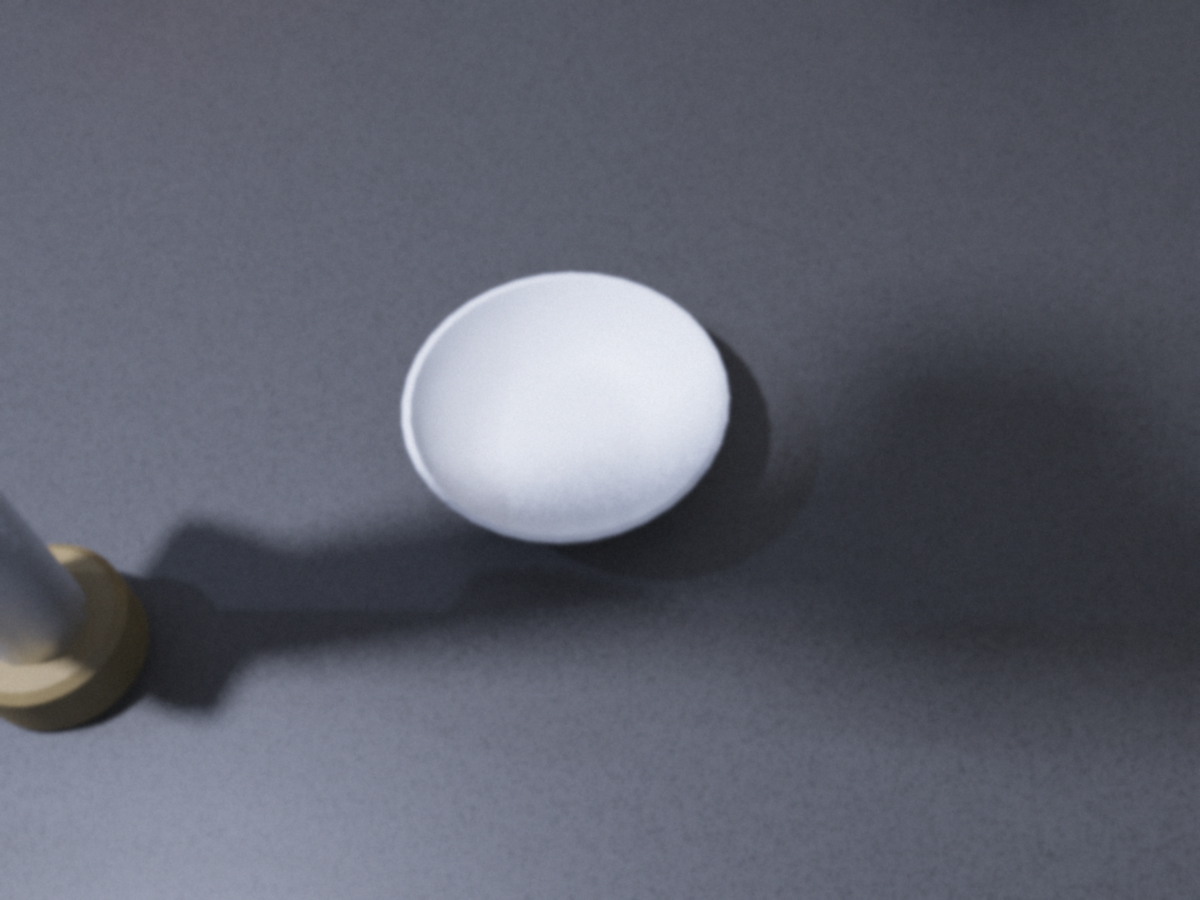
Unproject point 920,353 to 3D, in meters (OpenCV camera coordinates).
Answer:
(0.155, -0.047, 0.637)

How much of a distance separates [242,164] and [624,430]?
10.97 inches

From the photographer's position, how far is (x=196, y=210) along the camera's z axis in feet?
2.327

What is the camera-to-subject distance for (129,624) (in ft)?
1.794

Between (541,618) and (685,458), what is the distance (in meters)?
0.096

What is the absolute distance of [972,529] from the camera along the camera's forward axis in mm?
584

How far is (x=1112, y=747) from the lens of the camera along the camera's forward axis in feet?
1.731

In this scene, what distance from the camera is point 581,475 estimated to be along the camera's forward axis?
603 mm

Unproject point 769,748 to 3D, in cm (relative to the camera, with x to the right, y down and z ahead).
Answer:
(6.9, 12.1, 53.4)

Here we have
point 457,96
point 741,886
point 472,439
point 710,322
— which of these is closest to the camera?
point 741,886

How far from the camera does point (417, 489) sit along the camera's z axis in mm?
608

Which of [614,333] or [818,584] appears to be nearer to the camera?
[818,584]

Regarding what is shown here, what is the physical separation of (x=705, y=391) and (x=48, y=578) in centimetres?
28.6

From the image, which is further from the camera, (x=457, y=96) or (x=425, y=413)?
(x=457, y=96)

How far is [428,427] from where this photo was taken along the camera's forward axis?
0.598m

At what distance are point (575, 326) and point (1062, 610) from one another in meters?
0.255

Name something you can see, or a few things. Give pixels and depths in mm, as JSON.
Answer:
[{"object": "bowl", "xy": [565, 408], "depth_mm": 624}]

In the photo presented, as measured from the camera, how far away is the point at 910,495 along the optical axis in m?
0.595
